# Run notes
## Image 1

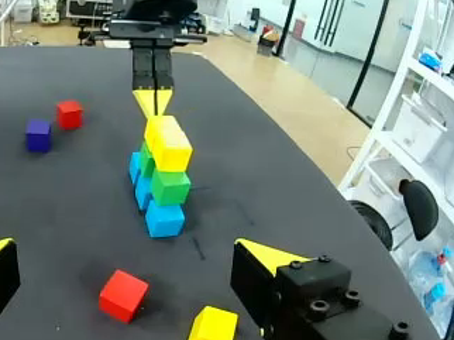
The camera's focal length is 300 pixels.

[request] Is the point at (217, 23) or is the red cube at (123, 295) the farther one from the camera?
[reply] point at (217, 23)
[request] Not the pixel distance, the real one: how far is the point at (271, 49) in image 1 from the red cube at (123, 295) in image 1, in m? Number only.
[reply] 4.61
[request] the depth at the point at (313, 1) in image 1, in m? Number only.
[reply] 3.69
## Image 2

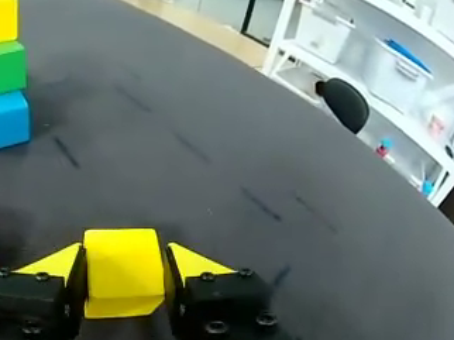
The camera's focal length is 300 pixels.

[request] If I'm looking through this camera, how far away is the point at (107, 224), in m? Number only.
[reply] 0.15
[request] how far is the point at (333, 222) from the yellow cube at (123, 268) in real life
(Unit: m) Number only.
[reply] 0.16
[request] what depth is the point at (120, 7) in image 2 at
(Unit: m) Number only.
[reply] 0.45
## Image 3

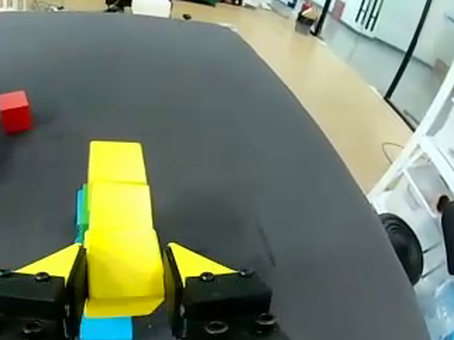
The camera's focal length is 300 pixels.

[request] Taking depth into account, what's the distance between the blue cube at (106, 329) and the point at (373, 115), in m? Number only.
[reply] 2.97
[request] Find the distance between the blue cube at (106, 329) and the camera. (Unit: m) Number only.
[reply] 0.14
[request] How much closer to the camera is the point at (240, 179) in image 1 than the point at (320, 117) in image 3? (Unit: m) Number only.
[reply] 1.75
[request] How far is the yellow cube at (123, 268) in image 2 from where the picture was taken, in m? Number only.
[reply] 0.10
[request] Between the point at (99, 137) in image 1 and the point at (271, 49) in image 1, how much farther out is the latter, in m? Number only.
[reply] 3.93
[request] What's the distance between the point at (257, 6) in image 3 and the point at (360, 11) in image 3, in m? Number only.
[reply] 1.67
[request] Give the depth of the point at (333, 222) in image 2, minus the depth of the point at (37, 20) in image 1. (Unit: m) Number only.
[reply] -2.73
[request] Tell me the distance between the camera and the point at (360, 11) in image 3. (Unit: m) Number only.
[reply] 3.29
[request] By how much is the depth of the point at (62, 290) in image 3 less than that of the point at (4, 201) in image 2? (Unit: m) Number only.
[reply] 0.06
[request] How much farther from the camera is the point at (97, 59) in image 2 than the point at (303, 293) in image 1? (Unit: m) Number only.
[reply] 0.20
